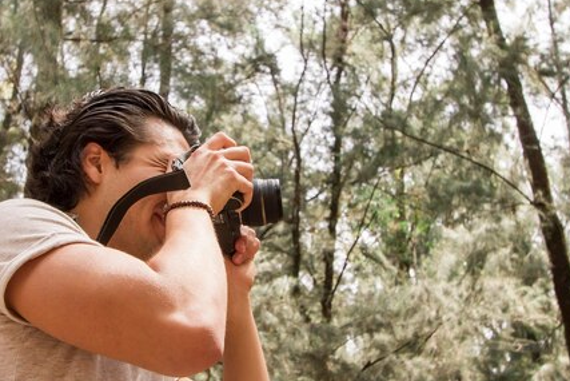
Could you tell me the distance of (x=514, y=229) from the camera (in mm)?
8105

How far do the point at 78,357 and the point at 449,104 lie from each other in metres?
6.64

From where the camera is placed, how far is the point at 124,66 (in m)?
6.21

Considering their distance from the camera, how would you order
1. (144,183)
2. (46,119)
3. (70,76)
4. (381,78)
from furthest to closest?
1. (381,78)
2. (70,76)
3. (46,119)
4. (144,183)

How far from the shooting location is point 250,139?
8.66 metres

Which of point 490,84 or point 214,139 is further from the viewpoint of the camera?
point 490,84

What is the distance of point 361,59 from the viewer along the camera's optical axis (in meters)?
8.43

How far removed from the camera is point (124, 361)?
3.14 feet

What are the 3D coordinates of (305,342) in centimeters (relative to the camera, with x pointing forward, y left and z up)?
(704, -18, -136)

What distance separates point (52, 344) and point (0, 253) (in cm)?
13

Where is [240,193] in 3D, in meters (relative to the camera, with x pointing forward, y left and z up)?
(1.31, 0.07, 0.00)

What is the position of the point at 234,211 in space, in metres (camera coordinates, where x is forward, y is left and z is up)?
(1.36, 0.09, -0.04)

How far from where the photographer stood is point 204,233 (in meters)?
1.09

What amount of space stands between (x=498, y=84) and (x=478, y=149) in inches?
25.1

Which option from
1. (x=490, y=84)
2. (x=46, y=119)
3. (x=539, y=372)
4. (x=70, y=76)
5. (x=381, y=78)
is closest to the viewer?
(x=46, y=119)

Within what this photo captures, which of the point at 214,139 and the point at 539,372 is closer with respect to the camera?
the point at 214,139

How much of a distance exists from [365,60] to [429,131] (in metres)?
1.28

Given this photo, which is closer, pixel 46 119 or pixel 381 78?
pixel 46 119

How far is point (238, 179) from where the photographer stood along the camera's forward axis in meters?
1.22

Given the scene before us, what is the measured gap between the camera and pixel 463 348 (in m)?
7.83

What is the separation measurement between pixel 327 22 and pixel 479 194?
2.57 metres

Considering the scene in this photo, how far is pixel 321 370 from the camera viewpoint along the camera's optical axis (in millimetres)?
7117

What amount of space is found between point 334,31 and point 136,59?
112 inches
